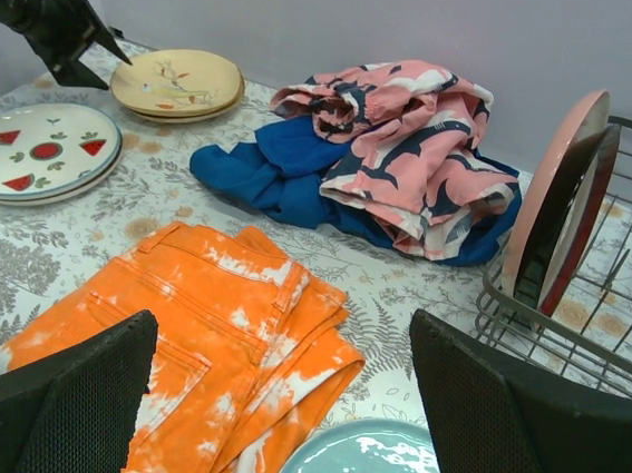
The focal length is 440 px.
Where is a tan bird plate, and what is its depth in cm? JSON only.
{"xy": [169, 84], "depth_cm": 69.1}
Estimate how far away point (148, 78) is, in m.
0.695
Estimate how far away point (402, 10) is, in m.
0.592
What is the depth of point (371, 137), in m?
0.501
